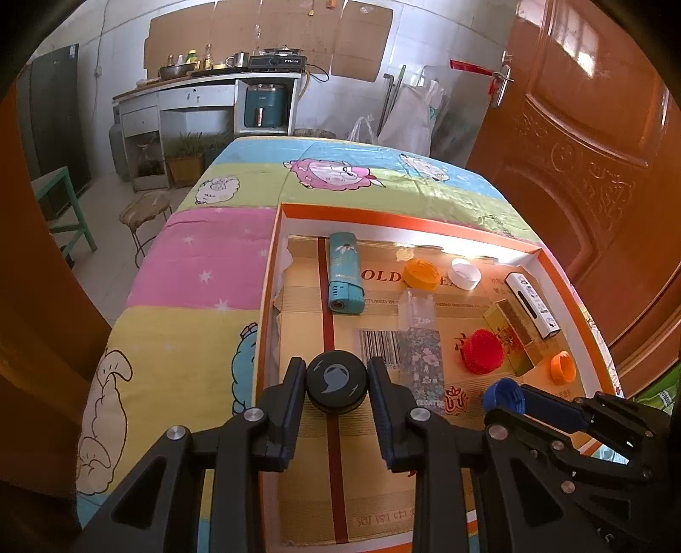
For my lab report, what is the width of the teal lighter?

2.1 centimeters

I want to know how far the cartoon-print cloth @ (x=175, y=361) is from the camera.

13.1 centimeters

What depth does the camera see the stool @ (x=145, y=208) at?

81.0 centimeters

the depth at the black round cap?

11.2 centimeters

